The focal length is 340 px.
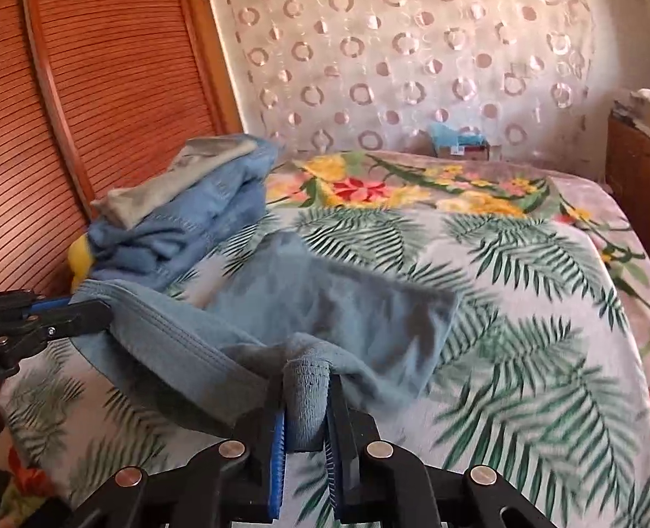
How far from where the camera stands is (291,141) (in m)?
2.263

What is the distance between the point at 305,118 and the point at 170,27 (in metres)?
1.234

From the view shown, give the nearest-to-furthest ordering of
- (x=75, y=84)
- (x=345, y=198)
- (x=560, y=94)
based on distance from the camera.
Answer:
(x=75, y=84)
(x=345, y=198)
(x=560, y=94)

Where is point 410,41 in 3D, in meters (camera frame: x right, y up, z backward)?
(0.512, 1.307, -1.624)

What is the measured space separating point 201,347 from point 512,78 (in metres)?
2.092

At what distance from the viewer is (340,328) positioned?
274 mm

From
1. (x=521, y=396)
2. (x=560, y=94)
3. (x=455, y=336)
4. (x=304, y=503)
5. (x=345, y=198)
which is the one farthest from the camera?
(x=560, y=94)

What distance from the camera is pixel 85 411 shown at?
0.245 m

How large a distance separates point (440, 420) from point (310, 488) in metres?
0.096

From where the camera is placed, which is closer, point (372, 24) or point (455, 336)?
point (455, 336)

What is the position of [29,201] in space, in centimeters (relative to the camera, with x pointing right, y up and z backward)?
(-80.0, 20.2, -65.9)

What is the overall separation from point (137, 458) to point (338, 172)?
1.273 m

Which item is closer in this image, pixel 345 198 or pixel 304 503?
pixel 304 503

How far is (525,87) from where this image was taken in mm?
1497

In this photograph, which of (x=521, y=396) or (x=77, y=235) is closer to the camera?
(x=521, y=396)

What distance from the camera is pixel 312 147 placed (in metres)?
2.241

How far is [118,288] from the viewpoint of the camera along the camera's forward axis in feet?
0.583

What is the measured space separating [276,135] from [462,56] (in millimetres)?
1359

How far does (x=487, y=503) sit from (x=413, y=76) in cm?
212.0

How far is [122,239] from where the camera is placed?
1.228 ft

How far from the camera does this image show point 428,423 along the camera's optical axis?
20.0 cm

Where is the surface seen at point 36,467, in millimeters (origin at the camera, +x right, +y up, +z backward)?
(-271, -183, -186)

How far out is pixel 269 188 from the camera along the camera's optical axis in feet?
4.176
